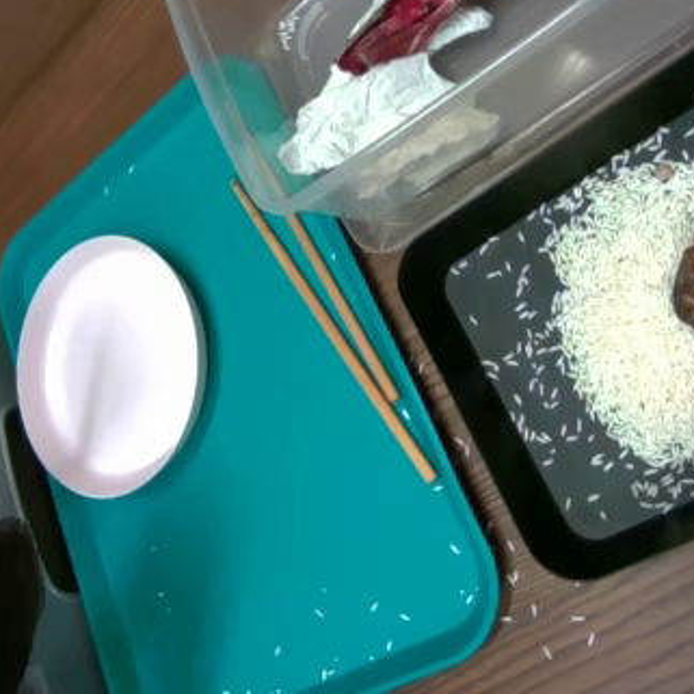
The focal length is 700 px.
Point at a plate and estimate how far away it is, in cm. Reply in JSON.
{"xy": [111, 344], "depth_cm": 52.0}
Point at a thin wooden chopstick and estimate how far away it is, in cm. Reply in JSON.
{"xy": [424, 470], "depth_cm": 39.3}
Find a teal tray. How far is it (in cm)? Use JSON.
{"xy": [284, 571], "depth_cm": 43.4}
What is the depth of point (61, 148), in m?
0.576
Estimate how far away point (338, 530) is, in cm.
41.8
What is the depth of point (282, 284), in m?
0.454
